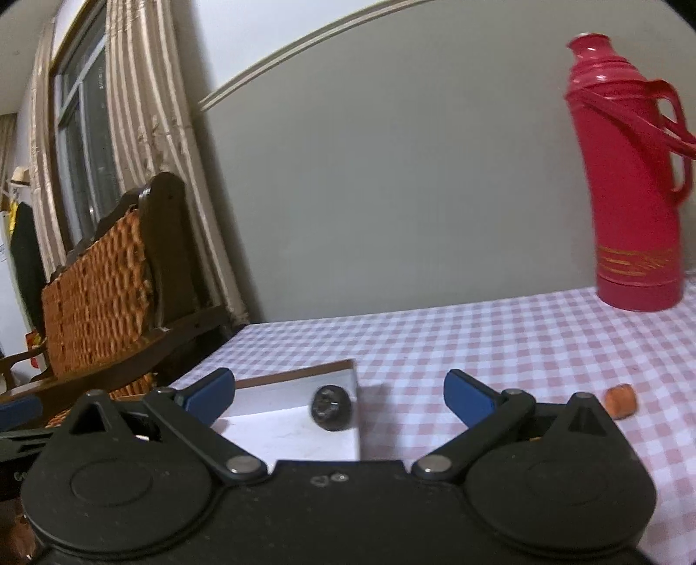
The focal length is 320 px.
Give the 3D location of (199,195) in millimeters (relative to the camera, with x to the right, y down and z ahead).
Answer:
(-305, -216, 638)

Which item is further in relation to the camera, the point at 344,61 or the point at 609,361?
the point at 344,61

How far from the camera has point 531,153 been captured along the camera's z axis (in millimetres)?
391

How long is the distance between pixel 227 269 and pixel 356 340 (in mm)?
371

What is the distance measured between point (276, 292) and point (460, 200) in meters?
0.42

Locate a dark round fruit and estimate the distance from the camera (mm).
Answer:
[331,407], 273 mm

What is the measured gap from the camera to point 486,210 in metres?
0.45

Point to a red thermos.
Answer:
(631, 183)

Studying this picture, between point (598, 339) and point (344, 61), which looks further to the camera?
point (344, 61)

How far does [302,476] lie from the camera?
54 mm

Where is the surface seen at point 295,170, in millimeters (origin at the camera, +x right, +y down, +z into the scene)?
(-84, -234, 580)

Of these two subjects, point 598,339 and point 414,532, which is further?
point 598,339

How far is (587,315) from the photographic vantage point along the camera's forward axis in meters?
0.32

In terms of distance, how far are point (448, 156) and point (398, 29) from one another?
0.817 ft

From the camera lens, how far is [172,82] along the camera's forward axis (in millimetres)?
572

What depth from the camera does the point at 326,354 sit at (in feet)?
1.48

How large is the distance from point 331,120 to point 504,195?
0.32 m

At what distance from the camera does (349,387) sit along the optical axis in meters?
0.31

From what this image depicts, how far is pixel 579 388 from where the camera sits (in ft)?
0.72
